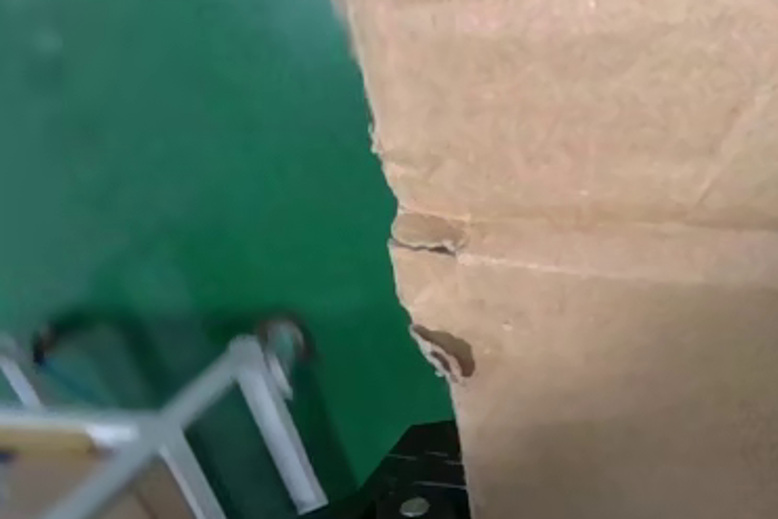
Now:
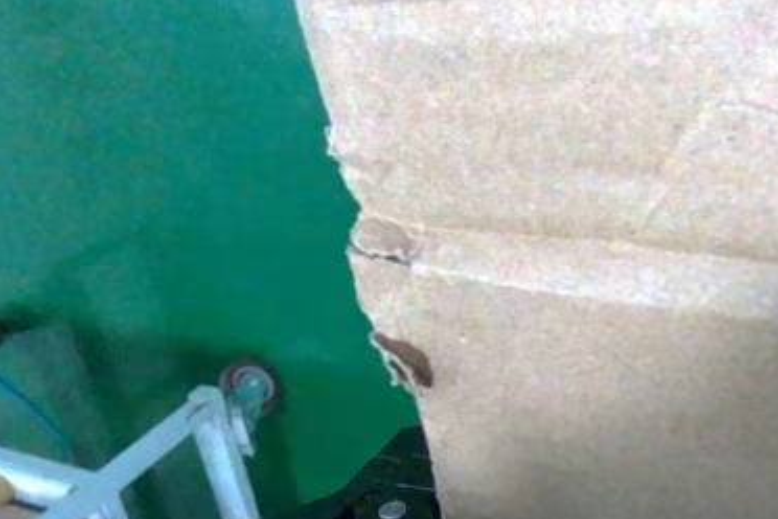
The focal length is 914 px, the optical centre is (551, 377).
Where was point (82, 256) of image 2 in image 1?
[119, 250]
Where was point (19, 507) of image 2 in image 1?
[96, 455]
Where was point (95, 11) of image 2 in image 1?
[102, 22]
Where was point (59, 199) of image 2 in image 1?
[92, 201]
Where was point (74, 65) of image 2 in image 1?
[90, 75]
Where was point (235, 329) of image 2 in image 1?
[261, 292]
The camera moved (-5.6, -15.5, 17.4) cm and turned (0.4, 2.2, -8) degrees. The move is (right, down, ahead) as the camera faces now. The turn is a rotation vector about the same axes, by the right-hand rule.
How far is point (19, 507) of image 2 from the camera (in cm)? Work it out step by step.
Match in image 1: (96, 455)
Lens distortion: small
With the camera's turn undone = (96, 455) rotated by (-0.4, -2.2, 8) degrees = (44, 395)
Disparity in y = 395 - 507 = -112 px
Pixels from centre = 395 - 377 = 18 px
Depth = (focal length × move down - pixels from centre × move ahead) / disparity = (914 × (-15.5) - 18 × 17.4) / (-112) = (-14167 - 313.2) / (-112) = -14480.2 / (-112) = 129.3 cm
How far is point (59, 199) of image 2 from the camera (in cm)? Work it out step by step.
Match in image 1: (92, 201)
Lens distortion: small
With the camera's turn undone = (92, 201) rotated by (-0.4, -2.2, 8) degrees = (77, 138)
Disparity in y = 138 - 199 = -61 px
Pixels from centre = 138 - 377 = -239 px
Depth = (focal length × move down - pixels from centre × move ahead) / disparity = (914 × (-15.5) - (-239) × 17.4) / (-61) = (-14167 - (-4158.6)) / (-61) = -10008.4 / (-61) = 164.1 cm
